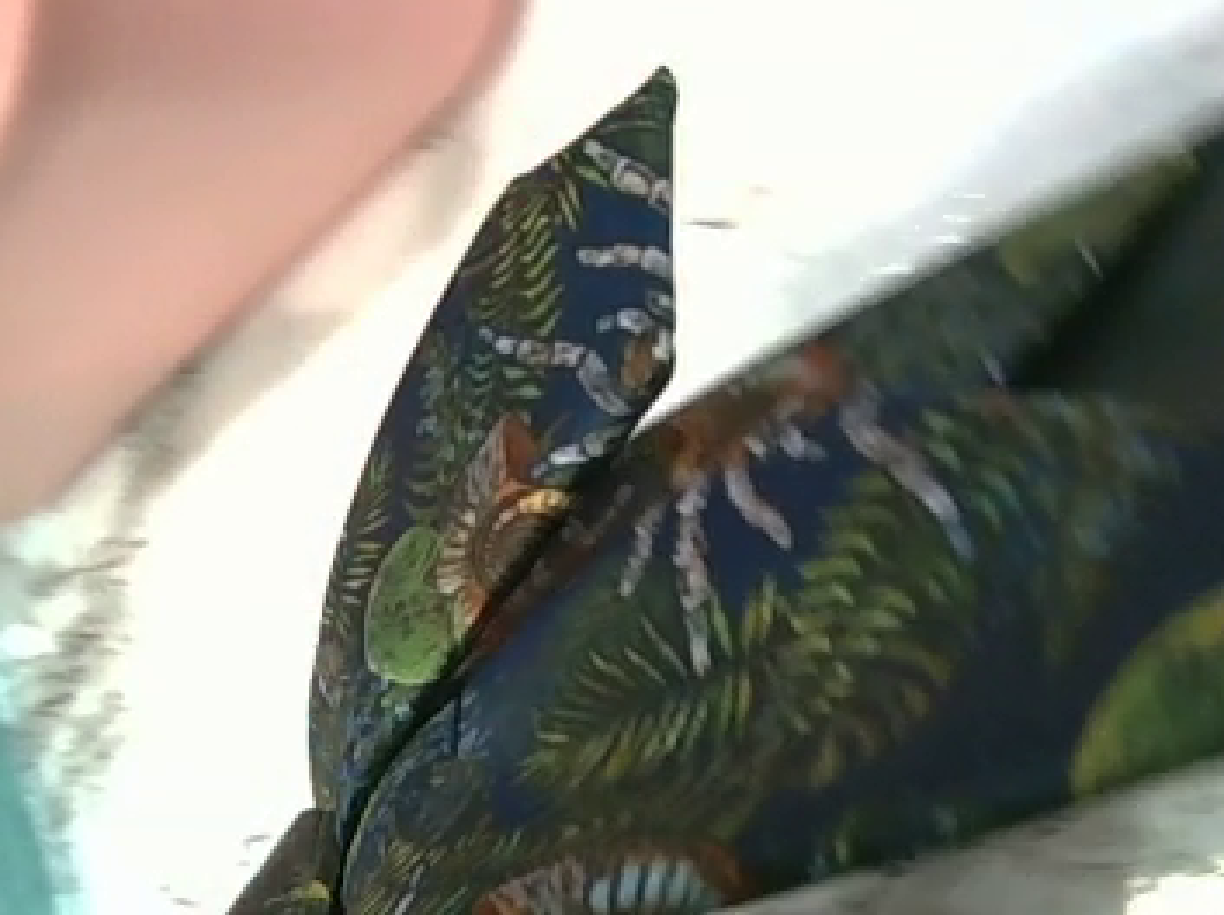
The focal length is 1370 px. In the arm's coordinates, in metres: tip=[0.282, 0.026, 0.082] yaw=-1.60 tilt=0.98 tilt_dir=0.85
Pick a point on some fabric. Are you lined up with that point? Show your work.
Fabric: pixel (889, 601)
Where the gripper would land if it went straight down: (758, 690)
Gap right in the image ≈ 0.061 m
Gap up in the image ≈ 0.040 m
Image right, in the arm's axes = (cos(yaw), sin(yaw)) = (cos(-1.60), sin(-1.60)) = (-0.029, -1.000)
Image up, in the arm's axes = (-sin(yaw), cos(yaw)) = (1.000, -0.029)
Move = gap right * image right + gap up * image up = 0.061 * (-0.029, -1.000) + 0.040 * (1.000, -0.029) = (0.038, -0.062) m
Target = tip + move = (0.282, 0.026) + (0.038, -0.062) = (0.320, -0.036) m
Distance to move = sqrt(0.038^2 + (-0.062)^2) = 0.073 m
Lined up (within 0.02 m)? 0.073 >= 0.02, so no
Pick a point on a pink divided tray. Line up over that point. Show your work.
Pink divided tray: pixel (88, 64)
Where the gripper would land if it went straight down: (758, 690)
Gap right in the image ≈ -0.038 m
Gap up in the image ≈ 0.081 m
Image right, in the arm's axes = (cos(yaw), sin(yaw)) = (cos(-1.60), sin(-1.60)) = (-0.029, -1.000)
Image up, in the arm's axes = (-sin(yaw), cos(yaw)) = (1.000, -0.029)
Move = gap right * image right + gap up * image up = -0.038 * (-0.029, -1.000) + 0.081 * (1.000, -0.029) = (0.082, 0.036) m
Target = tip + move = (0.282, 0.026) + (0.082, 0.036) = (0.364, 0.062) m
Distance to move = sqrt(0.082^2 + 0.036^2) = 0.090 m
Lined up already (within 0.02 m)? 0.090 >= 0.02, so no
